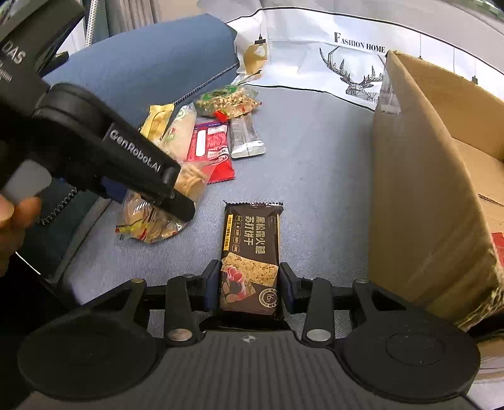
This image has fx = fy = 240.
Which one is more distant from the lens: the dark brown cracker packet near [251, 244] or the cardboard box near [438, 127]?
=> The dark brown cracker packet
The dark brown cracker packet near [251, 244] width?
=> About 3.6 centimetres
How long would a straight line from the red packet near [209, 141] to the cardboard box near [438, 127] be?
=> About 25.3 centimetres
